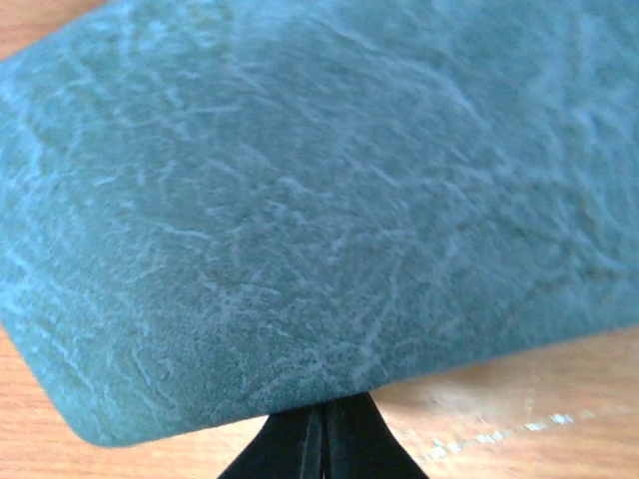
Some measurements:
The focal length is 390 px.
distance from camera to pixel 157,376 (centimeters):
7.0
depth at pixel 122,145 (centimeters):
7.2
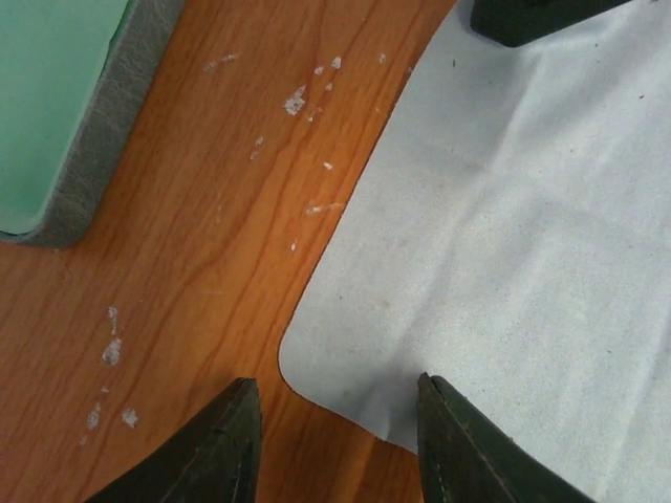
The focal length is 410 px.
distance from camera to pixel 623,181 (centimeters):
10.6
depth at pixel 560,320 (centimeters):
10.0
